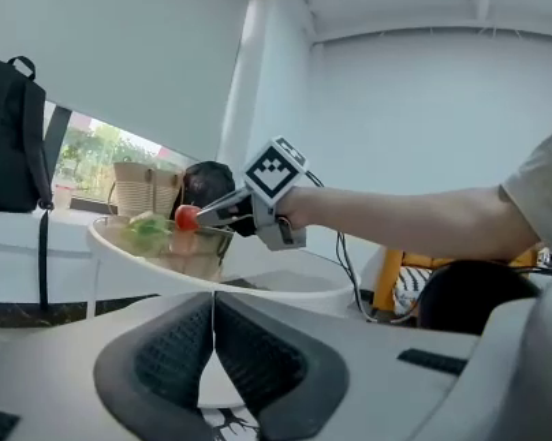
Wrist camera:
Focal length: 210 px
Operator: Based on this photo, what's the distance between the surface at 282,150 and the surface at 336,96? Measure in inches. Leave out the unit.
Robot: 89.2
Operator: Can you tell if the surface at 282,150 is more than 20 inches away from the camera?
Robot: No.
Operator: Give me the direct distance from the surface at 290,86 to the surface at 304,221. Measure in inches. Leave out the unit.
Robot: 69.1
